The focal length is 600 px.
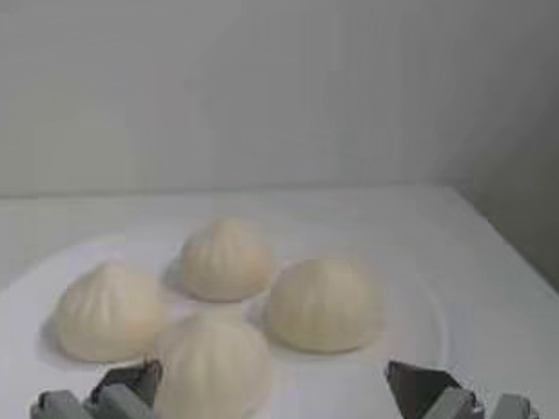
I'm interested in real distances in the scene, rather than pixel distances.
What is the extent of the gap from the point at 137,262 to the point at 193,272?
7.1 cm

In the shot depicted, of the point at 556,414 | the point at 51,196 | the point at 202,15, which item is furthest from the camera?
the point at 51,196

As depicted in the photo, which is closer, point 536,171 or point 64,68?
point 64,68

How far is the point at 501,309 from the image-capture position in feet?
1.54

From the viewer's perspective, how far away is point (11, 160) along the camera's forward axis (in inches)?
26.06

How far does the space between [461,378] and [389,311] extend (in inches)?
2.70

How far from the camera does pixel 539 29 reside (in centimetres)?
65.6

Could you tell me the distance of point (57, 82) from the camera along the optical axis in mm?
634

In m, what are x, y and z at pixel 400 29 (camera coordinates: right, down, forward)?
(0.127, -0.189, 0.643)

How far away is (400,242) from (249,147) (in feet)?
0.68

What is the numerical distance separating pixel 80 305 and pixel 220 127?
1.086 feet

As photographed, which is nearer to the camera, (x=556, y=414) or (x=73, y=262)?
(x=556, y=414)

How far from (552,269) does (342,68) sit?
1.261 feet

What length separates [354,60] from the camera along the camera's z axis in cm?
65.2

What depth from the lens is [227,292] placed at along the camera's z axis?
1.512 feet

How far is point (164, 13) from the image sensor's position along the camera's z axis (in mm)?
617

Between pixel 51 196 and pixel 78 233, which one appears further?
pixel 51 196

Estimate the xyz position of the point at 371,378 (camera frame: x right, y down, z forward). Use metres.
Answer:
(0.057, 0.105, 0.370)

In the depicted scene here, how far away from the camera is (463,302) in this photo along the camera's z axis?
482mm

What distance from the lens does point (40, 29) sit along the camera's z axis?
0.61 metres

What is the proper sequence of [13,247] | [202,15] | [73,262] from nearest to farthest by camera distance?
[73,262], [13,247], [202,15]

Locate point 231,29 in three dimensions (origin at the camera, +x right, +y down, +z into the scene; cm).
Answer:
(-5.1, -18.8, 62.9)

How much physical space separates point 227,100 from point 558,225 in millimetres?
435
